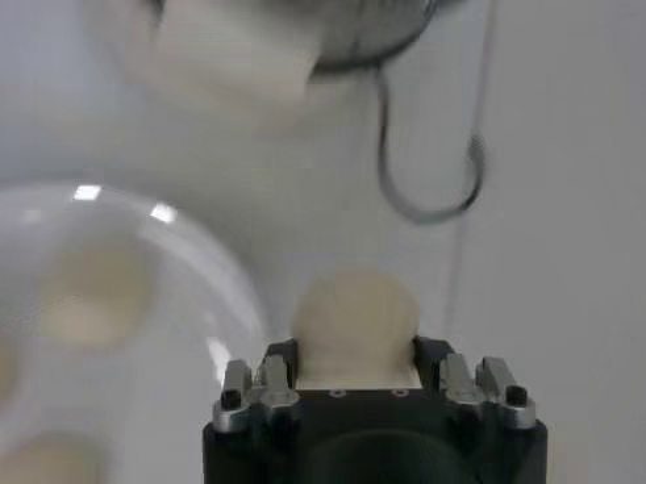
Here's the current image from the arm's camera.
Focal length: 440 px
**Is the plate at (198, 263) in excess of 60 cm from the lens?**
no

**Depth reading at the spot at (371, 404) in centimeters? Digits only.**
15.3

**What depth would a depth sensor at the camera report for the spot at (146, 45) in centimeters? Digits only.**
40.9

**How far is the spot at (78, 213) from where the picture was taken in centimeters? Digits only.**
35.7

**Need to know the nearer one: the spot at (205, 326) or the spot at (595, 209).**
spot at (205, 326)

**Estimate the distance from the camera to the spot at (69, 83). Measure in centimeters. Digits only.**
38.0

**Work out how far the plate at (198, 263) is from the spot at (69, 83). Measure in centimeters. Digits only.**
18.9

